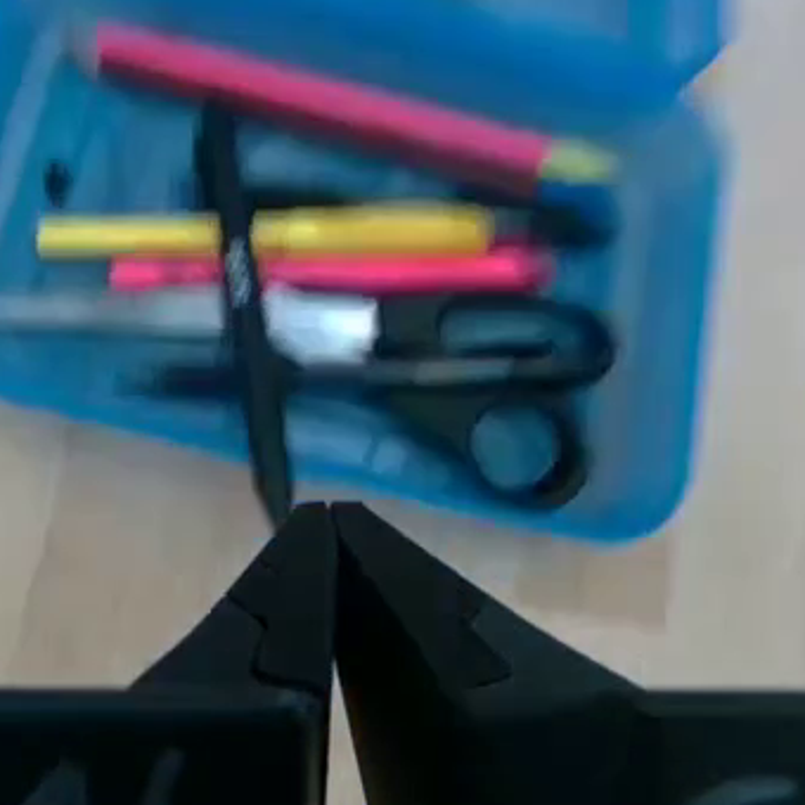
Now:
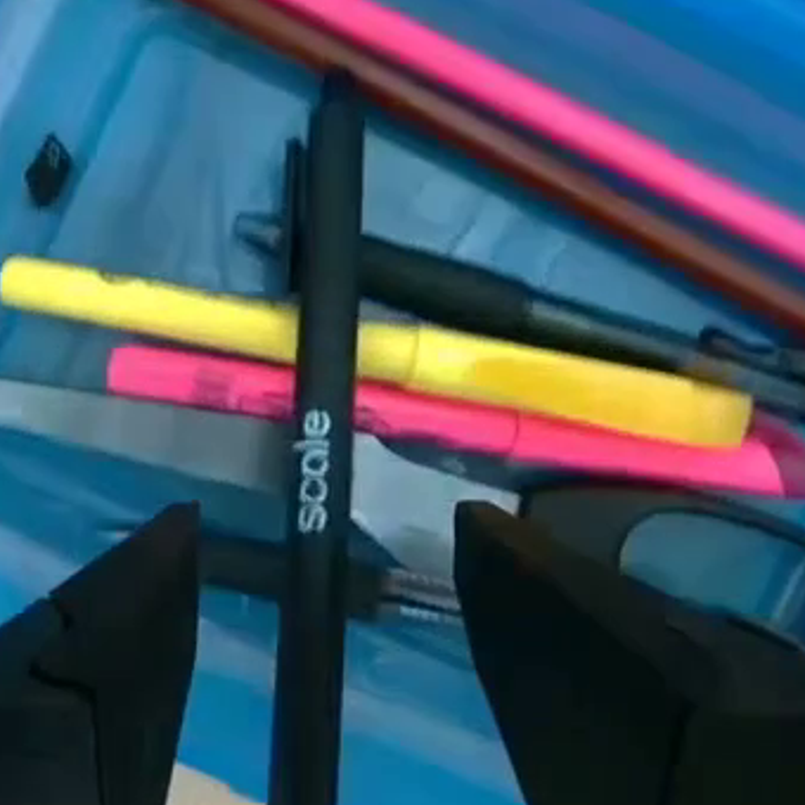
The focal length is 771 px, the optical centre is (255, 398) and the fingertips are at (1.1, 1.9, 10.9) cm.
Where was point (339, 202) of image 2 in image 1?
[225, 156]
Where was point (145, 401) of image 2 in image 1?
[134, 287]
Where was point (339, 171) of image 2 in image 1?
[221, 140]
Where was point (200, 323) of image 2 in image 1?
[161, 239]
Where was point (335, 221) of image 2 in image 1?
[224, 165]
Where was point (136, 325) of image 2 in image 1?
[123, 248]
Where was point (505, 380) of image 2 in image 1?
[342, 234]
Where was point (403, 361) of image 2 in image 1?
[281, 233]
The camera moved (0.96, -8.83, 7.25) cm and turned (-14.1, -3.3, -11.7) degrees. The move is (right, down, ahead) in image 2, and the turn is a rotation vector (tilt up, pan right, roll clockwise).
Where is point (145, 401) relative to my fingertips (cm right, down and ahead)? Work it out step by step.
Match in image 1: (134, 287)
Lens distortion: small
With the camera's turn undone = (134, 287) rotated by (14.1, 3.3, 11.7) degrees = (219, 65)
Disparity in y = 65 − 401 = -336 px
Pixels from centre = 65 − 398 = -333 px
Depth = (focal length × move down − pixels from centre × move ahead) / disparity = (771 × (-8.83) − (-333) × 7.25) / (-336) = (-6807.93 − (-2414.25)) / (-336) = -4393.68 / (-336) = 13.1 cm
Right of the camera = (x − centre x) × depth / focal length = (145 − 255) × 13.1 / 771 = -1.9 cm
Down from the camera = (y − centre y) × depth / focal length = (401 − 398) × 13.1 / 771 = 0.1 cm
Offset = (right, down, depth) − fingertips = (-1.9, 0.1, 13.1) − (1.1, 1.9, 10.9) = (-3.0, -1.8, 2.2) cm
Would closing now pinch that exact spot? no
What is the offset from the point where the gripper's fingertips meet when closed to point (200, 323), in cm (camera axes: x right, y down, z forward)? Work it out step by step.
Match in image 1: (161, 239)
Lens distortion: small
With the camera's turn undone = (161, 239) rotated by (14.1, 3.3, 11.7) degrees = (257, 15)
Disparity in y = 15 − 323 = -308 px
Pixels from centre = 15 − 398 = -383 px
Depth = (focal length × move down − pixels from centre × move ahead) / disparity = (771 × (-8.83) − (-383) × 7.25) / (-308) = (-6807.93 − (-2776.75)) / (-308) = -4031.18 / (-308) = 13.1 cm
Right of the camera = (x − centre x) × depth / focal length = (200 − 255) × 13.1 / 771 = -0.9 cm
Down from the camera = (y − centre y) × depth / focal length = (323 − 398) × 13.1 / 771 = -1.3 cm
Offset = (right, down, depth) − fingertips = (-0.9, -1.3, 13.1) − (1.1, 1.9, 10.9) = (-2.0, -3.2, 2.2) cm
Would closing now pinch that exact spot? no
